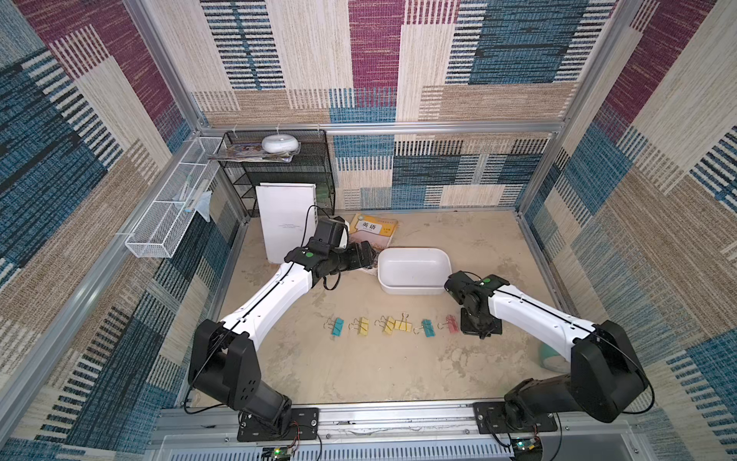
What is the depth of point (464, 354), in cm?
86.3
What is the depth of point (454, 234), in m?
1.17
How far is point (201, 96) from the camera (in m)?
0.88
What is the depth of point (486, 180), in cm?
116.4
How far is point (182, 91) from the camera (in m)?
0.84
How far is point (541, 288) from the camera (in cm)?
101.4
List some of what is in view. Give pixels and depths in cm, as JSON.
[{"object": "white round device", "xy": [278, 143], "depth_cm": 87.6}, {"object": "magazine on shelf top", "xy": [254, 152], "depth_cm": 92.0}, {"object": "black wire mesh shelf", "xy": [311, 165], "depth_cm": 110.0}]
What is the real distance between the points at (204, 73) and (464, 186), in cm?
96.2
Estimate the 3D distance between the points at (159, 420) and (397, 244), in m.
0.87
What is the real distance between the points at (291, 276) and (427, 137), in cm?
72.2
